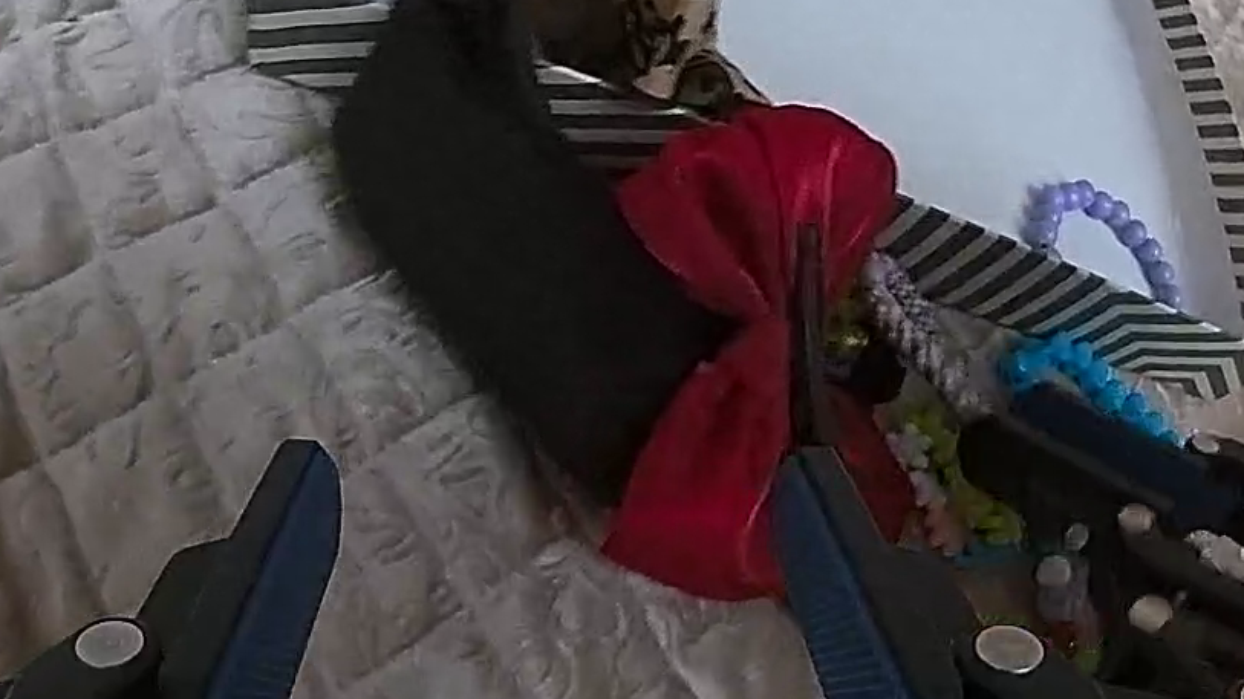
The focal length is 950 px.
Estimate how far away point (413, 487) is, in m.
0.183
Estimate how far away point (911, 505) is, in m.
0.203
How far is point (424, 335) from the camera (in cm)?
20.2
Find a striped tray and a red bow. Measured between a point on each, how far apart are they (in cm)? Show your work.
Striped tray: pixel (314, 25), depth ≈ 20.8 cm
Red bow: pixel (721, 204), depth ≈ 17.8 cm
Gap across the image ≈ 9.7 cm
Depth gap = 20.8 − 17.8 = 3.0 cm
Distance = √(gap across the image² + depth gap²) = √(9.7² + 3.0²) = 10.2 cm
